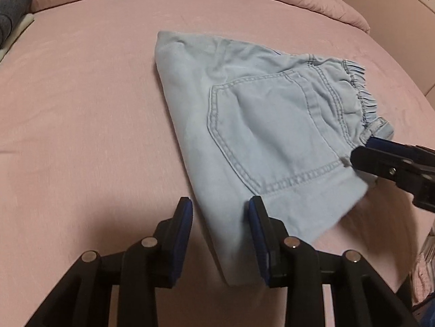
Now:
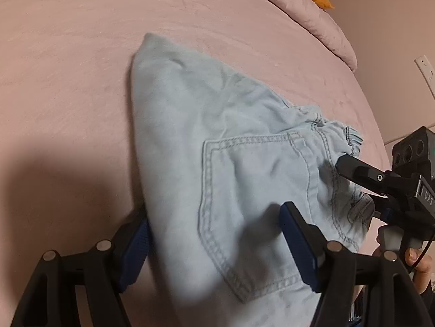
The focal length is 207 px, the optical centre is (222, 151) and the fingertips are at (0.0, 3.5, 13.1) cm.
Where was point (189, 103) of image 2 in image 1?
[194, 63]
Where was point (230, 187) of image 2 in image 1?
[236, 111]
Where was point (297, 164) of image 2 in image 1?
[291, 88]
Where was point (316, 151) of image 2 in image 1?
[311, 79]
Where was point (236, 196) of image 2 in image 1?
[242, 116]
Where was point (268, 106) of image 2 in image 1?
[262, 57]
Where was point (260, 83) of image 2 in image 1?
[249, 42]
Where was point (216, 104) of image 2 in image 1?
[214, 61]
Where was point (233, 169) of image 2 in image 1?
[236, 100]
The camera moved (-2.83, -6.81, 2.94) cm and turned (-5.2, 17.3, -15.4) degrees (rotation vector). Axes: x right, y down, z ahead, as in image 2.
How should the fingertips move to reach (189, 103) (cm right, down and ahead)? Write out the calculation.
Match in image 1: (194, 63)
Lens distortion: too large to triangulate
Estimated depth ≈ 11.3 cm
Right of the camera = (x - centre x) · depth / focal length = (189 - 222) · 11.3 / 207 = -1.8 cm
Down from the camera = (y - centre y) · depth / focal length = (103 - 151) · 11.3 / 207 = -2.6 cm
From the fingertips = (right, down, depth) - fingertips = (-1.8, -2.6, 11.3) - (0.0, 3.5, 13.1) = (-1.8, -6.1, -1.8) cm
Between the fingers? no
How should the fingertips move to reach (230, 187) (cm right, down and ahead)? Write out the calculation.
Match in image 1: (236, 111)
Lens distortion: small
With the camera's turn undone = (236, 111) rotated by (5.2, -17.3, 15.4) degrees = (186, 87)
Disparity in y = 87 - 187 = -100 px
Pixels from centre = 87 - 151 = -64 px
Depth = (focal length · move down - pixels from centre · move ahead) / disparity = (207 · (-6.81) - (-64) · 2.94) / (-100) = (-1409.67 - (-188.16)) / (-100) = -1221.51 / (-100) = 12.2 cm
Right of the camera = (x - centre x) · depth / focal length = (230 - 222) · 12.2 / 207 = 0.5 cm
Down from the camera = (y - centre y) · depth / focal length = (187 - 151) · 12.2 / 207 = 2.1 cm
From the fingertips = (right, down, depth) - fingertips = (0.5, 2.1, 12.2) - (0.0, 3.5, 13.1) = (0.5, -1.4, -0.9) cm
Between the fingers? maybe
